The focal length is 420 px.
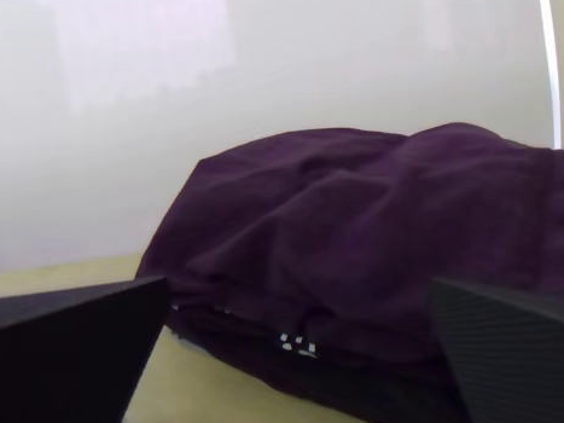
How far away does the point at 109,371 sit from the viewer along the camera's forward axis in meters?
0.073

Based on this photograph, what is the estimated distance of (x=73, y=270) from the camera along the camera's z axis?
549 mm

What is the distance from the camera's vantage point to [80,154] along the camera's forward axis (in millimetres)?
640

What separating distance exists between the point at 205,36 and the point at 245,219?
44.2cm

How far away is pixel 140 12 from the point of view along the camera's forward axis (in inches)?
22.49

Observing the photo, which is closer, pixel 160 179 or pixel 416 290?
pixel 416 290

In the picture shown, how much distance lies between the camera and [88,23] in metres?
0.571

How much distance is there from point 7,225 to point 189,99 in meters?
0.439

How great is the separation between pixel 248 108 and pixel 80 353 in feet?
1.953

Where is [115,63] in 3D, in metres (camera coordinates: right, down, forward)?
(-0.269, -0.232, 0.596)

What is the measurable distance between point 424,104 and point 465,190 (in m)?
0.503

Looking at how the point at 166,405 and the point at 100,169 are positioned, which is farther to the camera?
the point at 100,169

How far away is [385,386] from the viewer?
204mm

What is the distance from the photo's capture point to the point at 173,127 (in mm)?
634

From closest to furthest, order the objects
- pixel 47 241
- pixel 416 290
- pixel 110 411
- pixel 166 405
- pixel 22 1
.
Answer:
pixel 110 411, pixel 416 290, pixel 166 405, pixel 22 1, pixel 47 241

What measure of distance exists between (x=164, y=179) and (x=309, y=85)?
0.278 meters

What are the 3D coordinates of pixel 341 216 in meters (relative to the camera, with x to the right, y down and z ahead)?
(0.030, 0.003, 0.213)

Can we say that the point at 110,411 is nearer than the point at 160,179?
Yes

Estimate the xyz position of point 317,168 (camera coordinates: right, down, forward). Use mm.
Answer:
(23, -28, 270)

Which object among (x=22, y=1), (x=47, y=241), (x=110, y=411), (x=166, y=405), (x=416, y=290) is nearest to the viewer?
(x=110, y=411)

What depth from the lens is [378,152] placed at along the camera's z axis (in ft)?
0.971

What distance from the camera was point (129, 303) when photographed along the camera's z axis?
0.082m

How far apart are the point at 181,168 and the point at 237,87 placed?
6.20 inches
